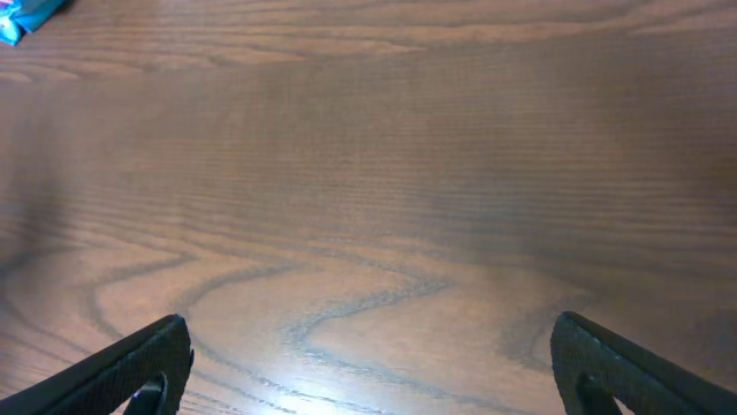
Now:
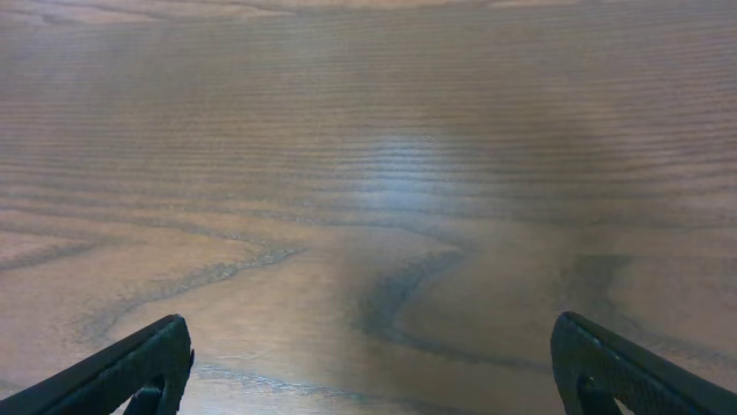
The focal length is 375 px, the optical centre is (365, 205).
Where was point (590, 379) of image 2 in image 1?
on the gripper
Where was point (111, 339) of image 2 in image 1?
[307, 344]
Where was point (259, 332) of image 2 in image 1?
[421, 350]
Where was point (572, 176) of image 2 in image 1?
[713, 229]
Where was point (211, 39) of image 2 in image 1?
[352, 78]
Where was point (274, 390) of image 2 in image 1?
[436, 396]
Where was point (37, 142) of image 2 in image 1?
[225, 177]
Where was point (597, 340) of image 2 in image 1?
on the gripper
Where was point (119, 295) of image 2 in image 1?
[308, 310]
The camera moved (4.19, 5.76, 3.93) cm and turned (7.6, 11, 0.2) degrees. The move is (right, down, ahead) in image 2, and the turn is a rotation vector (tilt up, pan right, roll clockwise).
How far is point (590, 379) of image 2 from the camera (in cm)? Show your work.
In image 1: it moves with the camera, so can't triangulate
Estimated depth ≈ 7.5 cm
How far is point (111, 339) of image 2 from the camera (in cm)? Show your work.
In image 1: (307, 344)
Lens distortion: small
Without the rotation = (307, 344) rotated by (-7.6, -11, -0.2) degrees = (224, 414)
Parallax in x = 224 − 111 = 113 px
Pixels from centre = 224 − 365 = -141 px
Depth = (focal length × move right − pixels from centre × move ahead) ÷ parallax = (375 × 4.19 − (-141) × 3.93) ÷ 113 = (1571.25 − (-554.13)) ÷ 113 = 2125.38 ÷ 113 = 18.8 cm
